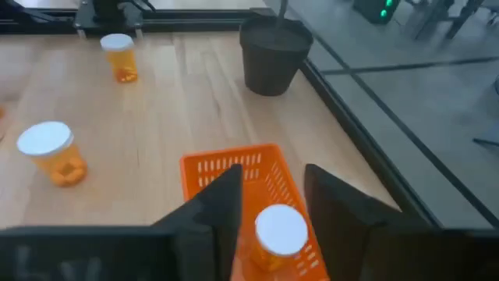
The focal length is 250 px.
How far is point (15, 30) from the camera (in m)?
0.47
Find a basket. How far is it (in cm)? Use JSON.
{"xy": [269, 187], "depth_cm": 31.3}
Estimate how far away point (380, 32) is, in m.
2.88
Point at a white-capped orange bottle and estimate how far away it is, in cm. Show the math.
Position in the image: (117, 43)
Edges: (110, 62), (134, 52)
Size in pixels = sqrt((134 - 110)**2 + (62 - 52)**2) = 26 px
Real size ~ 4.0 cm
Depth = focal length * real size / size in pixels = 250 * 4.0 / 26 = 38.5 cm
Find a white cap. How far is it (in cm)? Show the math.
Position in the image: (281, 223)
Edges: (256, 230), (307, 230)
Size in pixels = 307 - 256 = 51 px
Real size ~ 4.6 cm
Depth = focal length * real size / size in pixels = 250 * 4.6 / 51 = 22.5 cm
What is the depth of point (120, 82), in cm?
42.0
